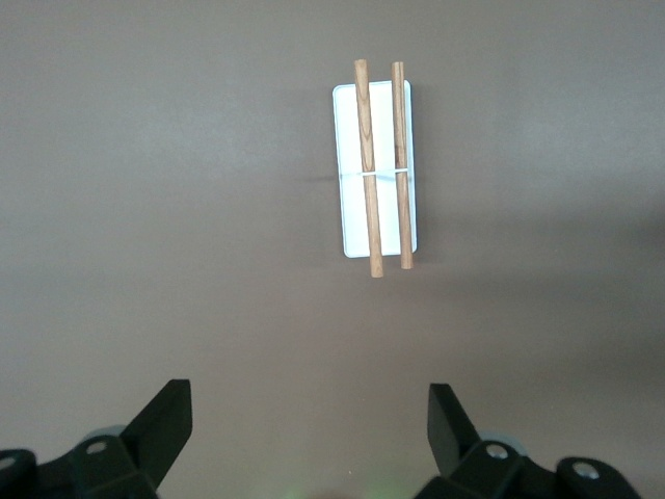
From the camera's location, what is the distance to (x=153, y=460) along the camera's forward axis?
12.1cm

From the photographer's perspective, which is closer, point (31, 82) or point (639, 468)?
point (31, 82)

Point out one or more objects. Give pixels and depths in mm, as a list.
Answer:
- rack [352, 213]: 570 mm

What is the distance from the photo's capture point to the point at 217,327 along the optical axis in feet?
2.064

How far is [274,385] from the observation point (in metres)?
0.645

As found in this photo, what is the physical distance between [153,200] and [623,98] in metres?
0.676

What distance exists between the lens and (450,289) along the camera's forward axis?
603mm

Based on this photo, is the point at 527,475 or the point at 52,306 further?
the point at 52,306

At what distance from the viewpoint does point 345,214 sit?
57.3 cm

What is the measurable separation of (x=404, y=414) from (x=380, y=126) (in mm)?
447

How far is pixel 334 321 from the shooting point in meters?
0.620

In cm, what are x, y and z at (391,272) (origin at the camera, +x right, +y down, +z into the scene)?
(8.3, 2.8, 60.2)

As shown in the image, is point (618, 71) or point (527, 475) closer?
point (527, 475)

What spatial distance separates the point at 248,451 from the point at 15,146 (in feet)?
1.944

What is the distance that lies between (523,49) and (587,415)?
559 mm

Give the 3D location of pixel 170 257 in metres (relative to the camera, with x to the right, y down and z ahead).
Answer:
(-0.250, 0.005, 0.609)

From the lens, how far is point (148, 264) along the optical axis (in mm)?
613

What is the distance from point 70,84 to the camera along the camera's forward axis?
1.853ft
